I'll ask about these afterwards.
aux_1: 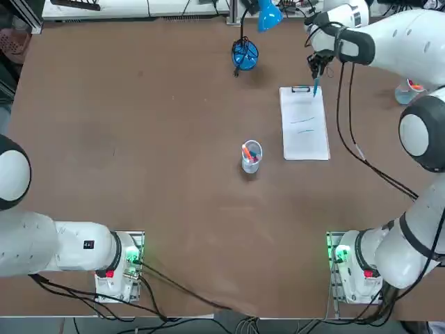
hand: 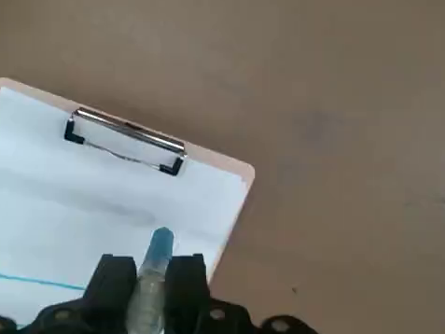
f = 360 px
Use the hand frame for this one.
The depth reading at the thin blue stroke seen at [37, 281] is 309 millimetres.
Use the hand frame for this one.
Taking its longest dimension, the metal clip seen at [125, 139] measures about 98 millimetres.
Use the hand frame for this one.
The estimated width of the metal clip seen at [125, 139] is 28 millimetres.
